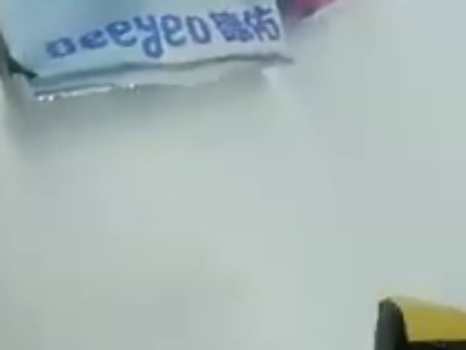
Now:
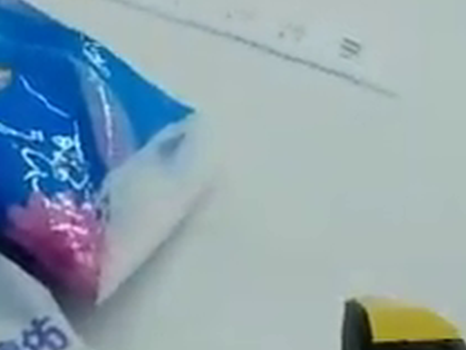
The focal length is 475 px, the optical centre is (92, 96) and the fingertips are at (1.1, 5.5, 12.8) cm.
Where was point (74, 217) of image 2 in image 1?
out of view
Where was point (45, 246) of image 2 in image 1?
out of view
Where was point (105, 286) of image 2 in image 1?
[323, 11]
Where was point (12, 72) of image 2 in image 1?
out of view
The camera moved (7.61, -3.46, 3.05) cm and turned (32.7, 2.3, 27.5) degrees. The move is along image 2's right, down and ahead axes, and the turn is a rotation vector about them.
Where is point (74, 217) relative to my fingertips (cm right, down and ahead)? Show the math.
Match in image 1: out of view, so can't triangulate
Depth ≈ 14.6 cm
Right of the camera = (x - centre x) · depth / focal length = (74 - 92) · 14.6 / 475 = -0.6 cm
Down from the camera = (y - centre y) · depth / focal length = (217 - 96) · 14.6 / 475 = 3.7 cm
From the fingertips = (right, down, depth) - fingertips = (-0.6, 3.7, 14.6) - (1.1, 5.5, 12.8) = (-1.7, -1.8, 1.8) cm
Between the fingers? no
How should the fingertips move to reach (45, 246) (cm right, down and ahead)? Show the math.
Match in image 1: out of view, so can't triangulate
Depth ≈ 14.7 cm
Right of the camera ≈ -1.5 cm
Down from the camera ≈ 4.8 cm
From the fingertips = (right, down, depth) - fingertips = (-1.5, 4.8, 14.7) - (1.1, 5.5, 12.8) = (-2.6, -0.7, 1.9) cm
Between the fingers? no
